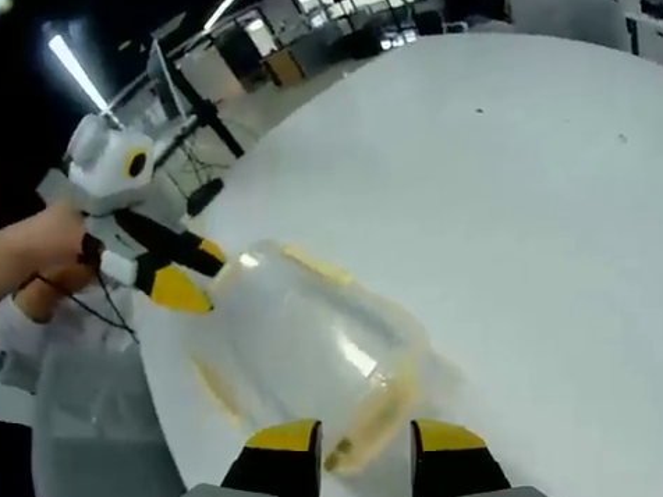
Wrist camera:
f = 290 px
Q1. Could you estimate how far the point at x=255, y=53 is from the camera in cm? A rough figure will do. Answer in JSON.
A1. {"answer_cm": 430}

Q2. How far away from the viewer does the point at x=563, y=414 sit in cm? A rough figure will do. Answer in JSON.
A2. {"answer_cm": 12}

Q3. What's the depth of the point at x=442, y=358 in this frame in cm? A rough figure will do. Answer in JSON.
A3. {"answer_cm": 18}

Q4. distance camera the point at x=482, y=294
Report lengths in cm. A rough figure will do. Answer in JSON.
A4. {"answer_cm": 20}

Q5. Quick check: how far is the point at x=445, y=261 from the point at x=482, y=294 in cm? A rough figure will do. Answer in JSON.
A5. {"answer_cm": 5}

Q6. Which object has the greater depth, the point at x=445, y=261 or the point at x=488, y=426? Answer in JSON.
A6. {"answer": "point at x=445, y=261"}

